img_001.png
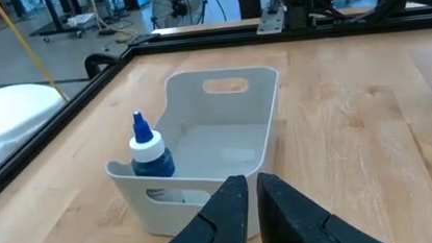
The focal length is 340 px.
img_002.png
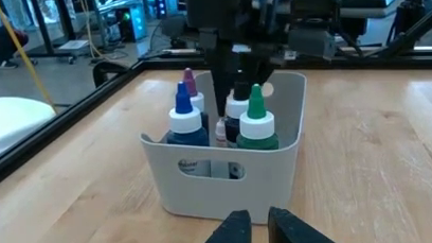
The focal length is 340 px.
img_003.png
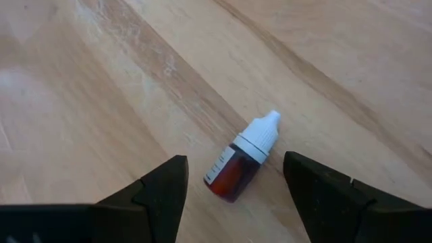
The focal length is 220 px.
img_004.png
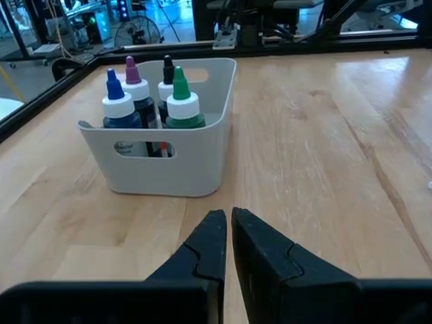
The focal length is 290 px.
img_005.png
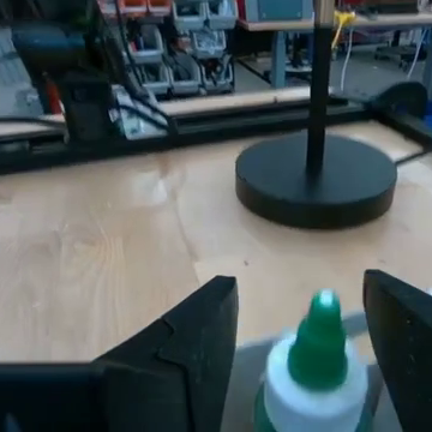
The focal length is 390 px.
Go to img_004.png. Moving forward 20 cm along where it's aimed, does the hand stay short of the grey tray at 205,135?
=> nope
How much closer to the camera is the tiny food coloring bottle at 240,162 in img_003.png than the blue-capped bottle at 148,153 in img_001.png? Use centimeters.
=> 18.3 cm
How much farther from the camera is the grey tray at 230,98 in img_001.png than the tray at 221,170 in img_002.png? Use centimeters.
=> 15.0 cm
